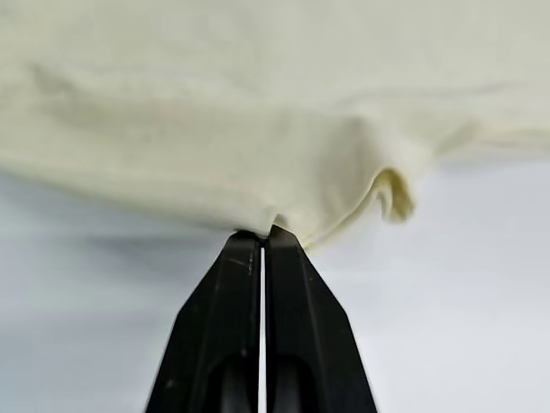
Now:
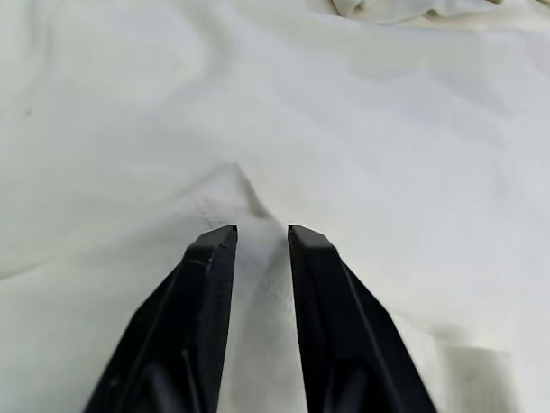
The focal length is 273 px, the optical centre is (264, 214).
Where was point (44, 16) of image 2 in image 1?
out of view
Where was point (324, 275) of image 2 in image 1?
on the gripper
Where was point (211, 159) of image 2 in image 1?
out of view
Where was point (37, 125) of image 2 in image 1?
out of view
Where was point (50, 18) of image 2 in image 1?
out of view
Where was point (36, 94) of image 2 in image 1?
out of view
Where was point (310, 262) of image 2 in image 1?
on the gripper
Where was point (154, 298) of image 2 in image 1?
on the gripper
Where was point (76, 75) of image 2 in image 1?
out of view
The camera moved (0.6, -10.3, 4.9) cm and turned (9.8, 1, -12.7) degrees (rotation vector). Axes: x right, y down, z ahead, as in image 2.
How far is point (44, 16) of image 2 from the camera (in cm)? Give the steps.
In image 1: out of view, so can't triangulate
Depth ≈ 12.5 cm
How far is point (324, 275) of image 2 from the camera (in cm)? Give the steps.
In image 1: it moves with the camera, so can't triangulate
Depth ≈ 6.6 cm
